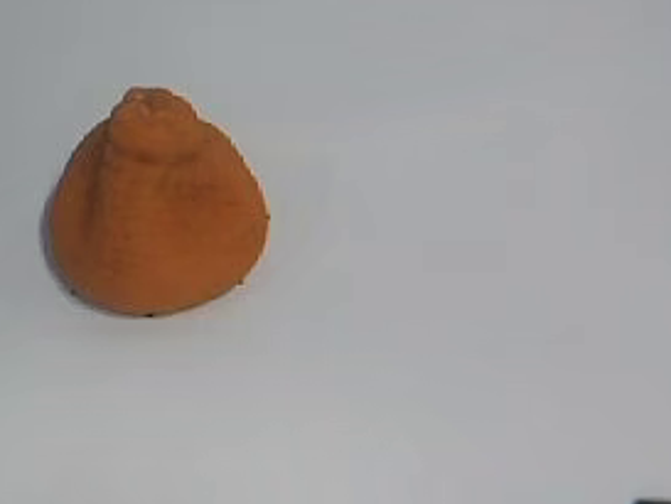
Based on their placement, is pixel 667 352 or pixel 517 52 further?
pixel 517 52

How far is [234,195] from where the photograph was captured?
1.545 feet

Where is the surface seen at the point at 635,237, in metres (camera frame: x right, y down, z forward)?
(0.115, -0.006, 0.505)

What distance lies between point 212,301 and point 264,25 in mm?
183

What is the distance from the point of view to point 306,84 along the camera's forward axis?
1.871ft

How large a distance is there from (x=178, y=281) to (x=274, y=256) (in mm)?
47

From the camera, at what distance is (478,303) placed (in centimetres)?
47.7

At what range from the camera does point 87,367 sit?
0.446 meters

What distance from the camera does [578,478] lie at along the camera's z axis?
1.387 feet

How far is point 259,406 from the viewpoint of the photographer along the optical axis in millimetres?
437

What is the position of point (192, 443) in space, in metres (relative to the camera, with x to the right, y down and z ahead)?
(-0.048, 0.065, 0.425)

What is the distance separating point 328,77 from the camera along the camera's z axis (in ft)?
1.882

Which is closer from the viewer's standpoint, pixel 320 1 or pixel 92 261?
pixel 92 261

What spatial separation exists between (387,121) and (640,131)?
10.5cm

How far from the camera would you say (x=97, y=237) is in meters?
0.453

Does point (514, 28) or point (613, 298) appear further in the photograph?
point (514, 28)

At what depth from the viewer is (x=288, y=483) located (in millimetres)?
415

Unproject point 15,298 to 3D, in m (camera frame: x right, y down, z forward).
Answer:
(-0.121, 0.018, 0.468)

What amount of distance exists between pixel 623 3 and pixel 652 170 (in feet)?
0.397

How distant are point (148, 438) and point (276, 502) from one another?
5.0 centimetres

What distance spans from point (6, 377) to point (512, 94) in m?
0.259
